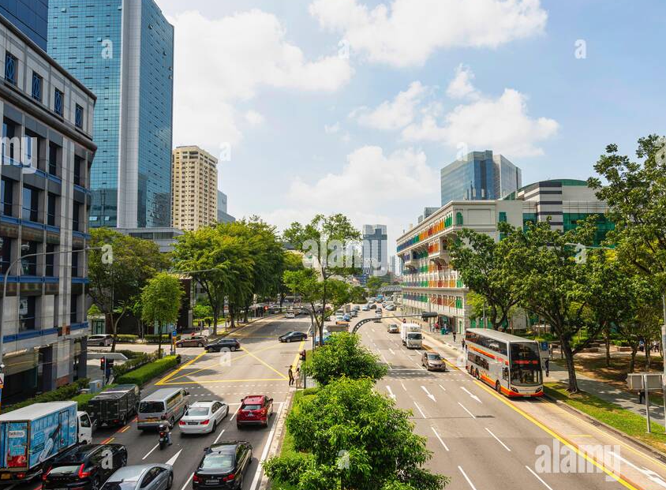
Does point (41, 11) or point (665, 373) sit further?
point (41, 11)

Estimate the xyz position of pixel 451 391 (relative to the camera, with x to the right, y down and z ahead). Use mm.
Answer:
(9208, 11430, 36540)

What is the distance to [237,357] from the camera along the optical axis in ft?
176

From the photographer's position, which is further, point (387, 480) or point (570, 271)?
point (570, 271)

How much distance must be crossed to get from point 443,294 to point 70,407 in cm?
6279

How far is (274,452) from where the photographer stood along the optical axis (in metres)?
23.1

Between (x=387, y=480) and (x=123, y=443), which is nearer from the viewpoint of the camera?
(x=387, y=480)

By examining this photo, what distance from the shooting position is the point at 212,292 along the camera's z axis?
68.0 metres

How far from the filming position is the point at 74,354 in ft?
132

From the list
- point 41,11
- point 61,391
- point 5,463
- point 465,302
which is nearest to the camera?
point 5,463

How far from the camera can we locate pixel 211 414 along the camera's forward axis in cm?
2647

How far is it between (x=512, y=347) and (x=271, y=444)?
19.4m

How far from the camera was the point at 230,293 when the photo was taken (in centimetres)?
6871

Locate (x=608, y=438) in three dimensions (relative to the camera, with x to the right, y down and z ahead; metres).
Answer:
(14.59, 10.25, 24.51)

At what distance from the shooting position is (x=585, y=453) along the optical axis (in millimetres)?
22115

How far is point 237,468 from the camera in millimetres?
18496

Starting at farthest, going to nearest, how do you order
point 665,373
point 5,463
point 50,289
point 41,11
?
point 41,11 → point 50,289 → point 665,373 → point 5,463

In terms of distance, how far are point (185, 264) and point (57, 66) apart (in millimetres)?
35375

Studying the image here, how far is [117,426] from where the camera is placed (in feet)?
91.4

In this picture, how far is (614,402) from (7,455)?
3492 cm

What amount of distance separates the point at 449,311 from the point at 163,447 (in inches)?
2238

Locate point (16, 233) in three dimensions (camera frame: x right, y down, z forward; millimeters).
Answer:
(-20736, -585, 32750)

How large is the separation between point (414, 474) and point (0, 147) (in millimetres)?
33144
